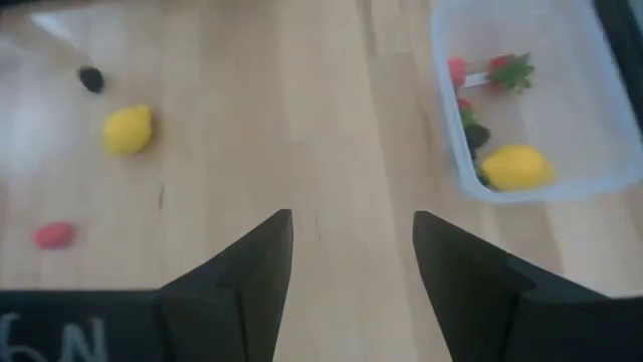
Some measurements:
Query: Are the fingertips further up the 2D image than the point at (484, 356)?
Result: Yes.
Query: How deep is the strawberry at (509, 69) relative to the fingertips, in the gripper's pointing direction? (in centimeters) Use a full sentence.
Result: Along the tool axis, the strawberry at (509, 69) sits beyond the tool tip by 22.8 centimeters.
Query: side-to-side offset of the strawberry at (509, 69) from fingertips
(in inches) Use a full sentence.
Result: Lining my fingers up with the strawberry at (509, 69) takes a sideways move of 6.7 inches to the right.
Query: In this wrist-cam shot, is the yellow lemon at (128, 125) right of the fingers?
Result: no
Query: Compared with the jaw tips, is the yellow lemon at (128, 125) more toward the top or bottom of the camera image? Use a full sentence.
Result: The yellow lemon at (128, 125) is closer to the top edge than the jaw tips.
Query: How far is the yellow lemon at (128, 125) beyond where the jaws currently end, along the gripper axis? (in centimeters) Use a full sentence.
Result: In the gripper's forward direction, the gap from the tips to the yellow lemon at (128, 125) measures 23.7 centimeters.
